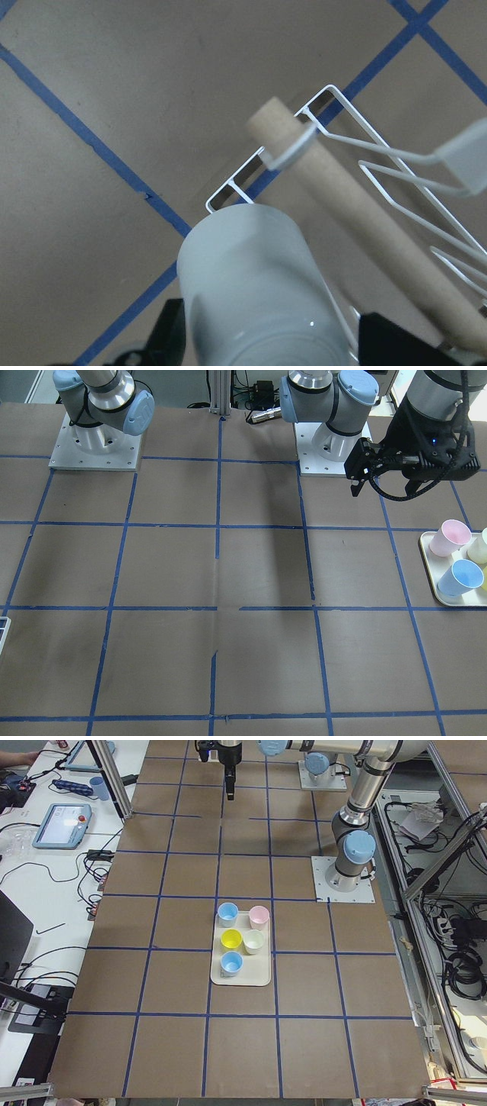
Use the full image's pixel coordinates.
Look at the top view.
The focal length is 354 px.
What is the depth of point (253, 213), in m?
0.180
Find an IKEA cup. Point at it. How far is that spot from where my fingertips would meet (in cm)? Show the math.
Where the fingertips would meet: at (271, 310), depth ≈ 16.0 cm
IKEA cup: at (250, 267), depth ≈ 14.7 cm
Ahead = object depth − fingertip depth = 14.7 − 16.0 = -1.3 cm
Right of the fingertips ≈ -0.9 cm
Down from the fingertips ≈ -2.3 cm
Total distance = √(ahead² + right² + down²) = √((-1.3)² + (-0.9)² + (-2.3)²) = 2.8 cm
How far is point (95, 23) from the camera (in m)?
0.271
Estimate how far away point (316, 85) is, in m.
0.272
